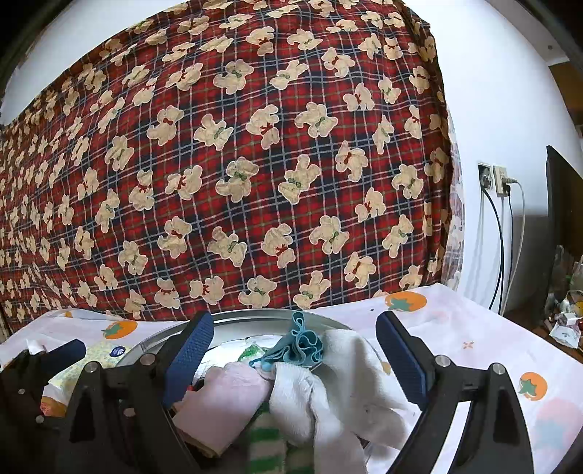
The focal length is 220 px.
* **pixel (243,438) depth value:** 12 cm
* **measured depth of pixel (462,190):** 37 cm
* **distance between pixel (275,354) and pixel (429,320):** 29 cm
